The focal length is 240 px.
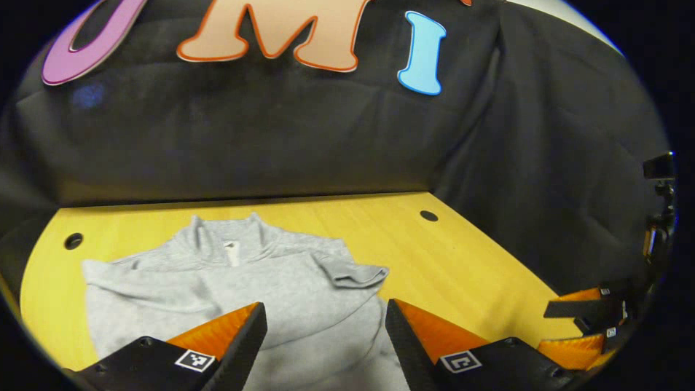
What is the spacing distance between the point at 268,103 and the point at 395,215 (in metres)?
0.40

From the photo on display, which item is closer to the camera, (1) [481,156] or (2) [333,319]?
(2) [333,319]

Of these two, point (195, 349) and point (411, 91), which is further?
point (411, 91)

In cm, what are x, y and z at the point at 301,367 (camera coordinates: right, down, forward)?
(-4.4, 20.2, 17.6)

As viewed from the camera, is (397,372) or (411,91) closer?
(397,372)

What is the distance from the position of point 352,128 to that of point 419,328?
442 millimetres

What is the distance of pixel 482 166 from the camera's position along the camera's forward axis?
2.255ft

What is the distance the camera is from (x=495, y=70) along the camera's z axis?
21.27 inches

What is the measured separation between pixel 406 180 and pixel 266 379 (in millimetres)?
581

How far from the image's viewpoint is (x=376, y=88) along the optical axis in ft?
1.48

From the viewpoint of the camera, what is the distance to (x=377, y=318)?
0.855 ft

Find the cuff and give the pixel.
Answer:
(362,275)

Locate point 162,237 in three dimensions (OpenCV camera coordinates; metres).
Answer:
(-0.318, 0.077, 0.305)

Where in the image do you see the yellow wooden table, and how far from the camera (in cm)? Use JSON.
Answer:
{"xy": [446, 261], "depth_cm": 42.9}

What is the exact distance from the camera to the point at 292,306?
262 millimetres

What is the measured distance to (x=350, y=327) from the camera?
0.24 metres

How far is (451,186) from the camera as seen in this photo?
73.0 centimetres

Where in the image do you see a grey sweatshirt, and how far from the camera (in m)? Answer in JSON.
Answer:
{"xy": [293, 290], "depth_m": 0.291}

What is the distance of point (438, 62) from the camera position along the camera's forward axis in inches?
18.82

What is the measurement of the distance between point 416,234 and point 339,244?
0.641 feet
